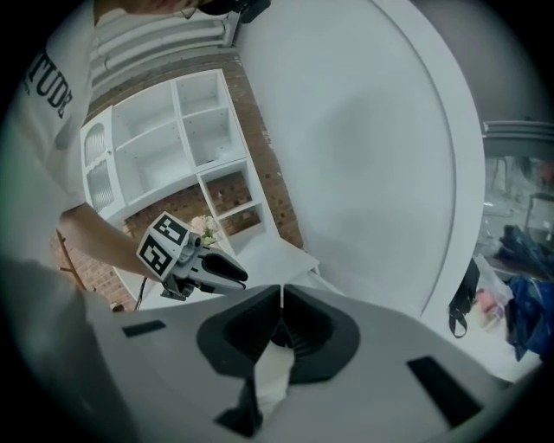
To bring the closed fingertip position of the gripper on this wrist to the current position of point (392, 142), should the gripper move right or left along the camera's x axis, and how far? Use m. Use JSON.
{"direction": "right", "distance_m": 0.381}

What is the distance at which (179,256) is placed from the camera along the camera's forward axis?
0.179 meters

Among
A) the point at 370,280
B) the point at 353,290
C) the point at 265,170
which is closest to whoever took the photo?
the point at 370,280

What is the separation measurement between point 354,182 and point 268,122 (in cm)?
82.7

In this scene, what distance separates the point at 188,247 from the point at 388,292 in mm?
894

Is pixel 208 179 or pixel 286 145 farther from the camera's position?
pixel 286 145

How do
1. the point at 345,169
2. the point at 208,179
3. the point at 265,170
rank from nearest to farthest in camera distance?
the point at 345,169, the point at 208,179, the point at 265,170

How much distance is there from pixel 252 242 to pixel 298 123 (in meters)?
0.773

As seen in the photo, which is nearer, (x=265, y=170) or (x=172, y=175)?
(x=172, y=175)

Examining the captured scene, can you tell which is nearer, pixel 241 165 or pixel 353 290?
pixel 241 165

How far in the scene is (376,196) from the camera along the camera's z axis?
46.6cm

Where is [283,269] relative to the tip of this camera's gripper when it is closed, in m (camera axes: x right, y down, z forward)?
(0.016, 0.137, 0.399)

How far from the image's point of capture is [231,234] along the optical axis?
963mm

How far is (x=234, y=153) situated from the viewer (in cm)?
63.3

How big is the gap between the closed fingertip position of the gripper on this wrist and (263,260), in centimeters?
52.7

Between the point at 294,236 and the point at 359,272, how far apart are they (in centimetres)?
64.6

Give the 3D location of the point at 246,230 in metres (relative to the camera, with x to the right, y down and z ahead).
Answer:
(-0.248, 0.061, 0.913)

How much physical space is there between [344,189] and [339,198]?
6.7 cm

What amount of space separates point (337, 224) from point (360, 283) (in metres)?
0.431

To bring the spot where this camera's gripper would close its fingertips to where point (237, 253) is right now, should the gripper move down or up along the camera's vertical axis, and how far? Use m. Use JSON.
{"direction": "down", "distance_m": 0.132}

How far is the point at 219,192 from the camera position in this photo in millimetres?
892

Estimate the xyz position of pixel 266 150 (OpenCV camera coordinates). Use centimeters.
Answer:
(-12.2, -59.0, 99.0)

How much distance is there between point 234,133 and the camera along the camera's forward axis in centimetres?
65.8

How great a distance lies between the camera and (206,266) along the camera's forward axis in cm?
23.3

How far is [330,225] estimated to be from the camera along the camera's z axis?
0.805m

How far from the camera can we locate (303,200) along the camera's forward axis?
963 mm

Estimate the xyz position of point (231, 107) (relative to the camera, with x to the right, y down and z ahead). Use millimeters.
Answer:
(-275, -635, 564)
